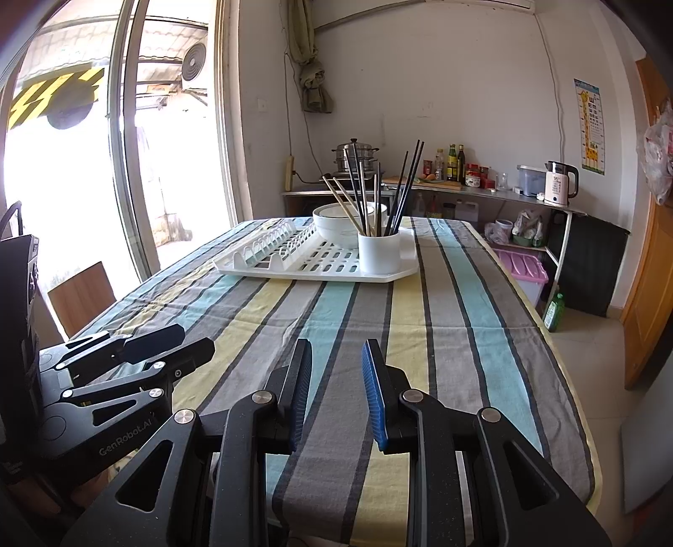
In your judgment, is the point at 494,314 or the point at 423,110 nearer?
the point at 494,314

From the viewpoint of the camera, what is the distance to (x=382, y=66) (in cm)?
130.1

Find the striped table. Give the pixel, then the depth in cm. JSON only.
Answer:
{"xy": [463, 335], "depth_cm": 26.7}

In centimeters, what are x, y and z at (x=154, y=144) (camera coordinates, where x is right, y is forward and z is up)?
(-196.7, 201.9, 151.3)

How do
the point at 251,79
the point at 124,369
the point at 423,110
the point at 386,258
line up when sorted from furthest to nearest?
1. the point at 423,110
2. the point at 251,79
3. the point at 386,258
4. the point at 124,369

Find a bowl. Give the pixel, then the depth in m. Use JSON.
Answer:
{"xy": [336, 231], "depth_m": 0.472}

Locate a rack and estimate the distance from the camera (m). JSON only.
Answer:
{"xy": [316, 265], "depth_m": 0.455}

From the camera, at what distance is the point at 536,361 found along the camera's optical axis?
20.8 centimetres

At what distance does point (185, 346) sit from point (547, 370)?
1.065 ft

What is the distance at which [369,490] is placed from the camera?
132mm

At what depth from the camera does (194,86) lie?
1.613 metres

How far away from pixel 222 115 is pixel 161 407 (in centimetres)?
149.8

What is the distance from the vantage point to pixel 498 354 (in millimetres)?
231

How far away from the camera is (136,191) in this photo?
810 mm

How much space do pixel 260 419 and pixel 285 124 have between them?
172.5 centimetres

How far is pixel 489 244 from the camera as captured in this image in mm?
1411

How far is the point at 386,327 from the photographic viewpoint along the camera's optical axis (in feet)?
0.968

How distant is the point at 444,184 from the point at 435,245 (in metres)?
0.867

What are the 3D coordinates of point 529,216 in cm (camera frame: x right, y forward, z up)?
(112.3, 114.8, 38.1)

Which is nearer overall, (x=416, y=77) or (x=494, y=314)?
(x=494, y=314)
